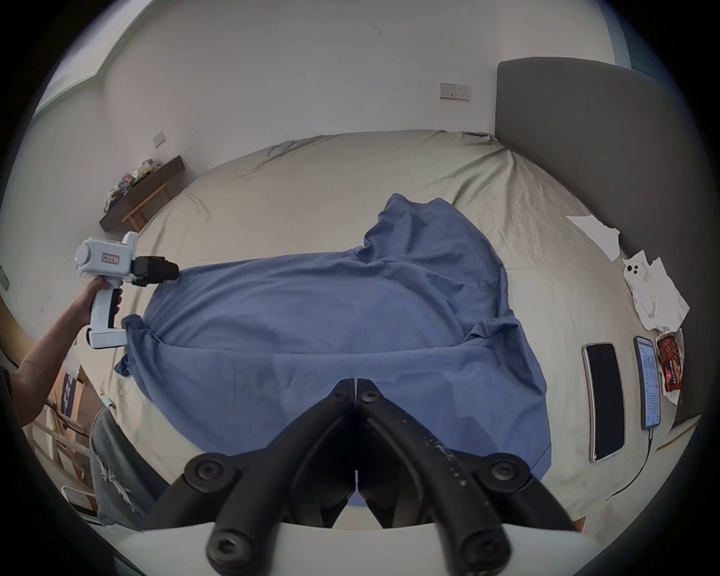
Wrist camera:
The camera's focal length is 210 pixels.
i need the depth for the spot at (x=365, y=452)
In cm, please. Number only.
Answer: 7.4
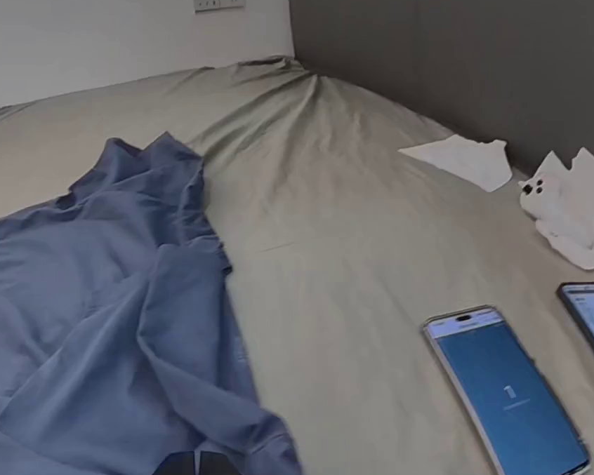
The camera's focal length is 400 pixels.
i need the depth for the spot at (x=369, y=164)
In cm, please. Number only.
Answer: 57.1
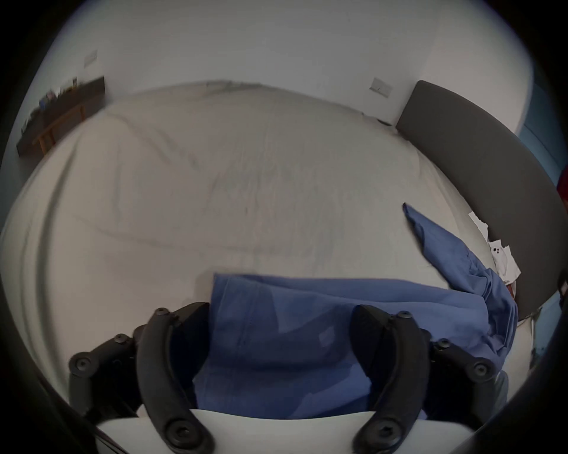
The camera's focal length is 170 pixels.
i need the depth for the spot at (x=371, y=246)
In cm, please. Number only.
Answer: 17.1
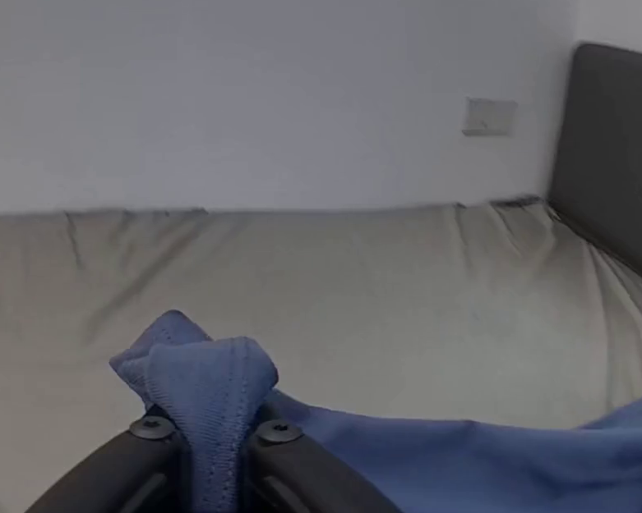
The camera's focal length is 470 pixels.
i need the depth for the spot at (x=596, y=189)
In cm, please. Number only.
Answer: 115.1
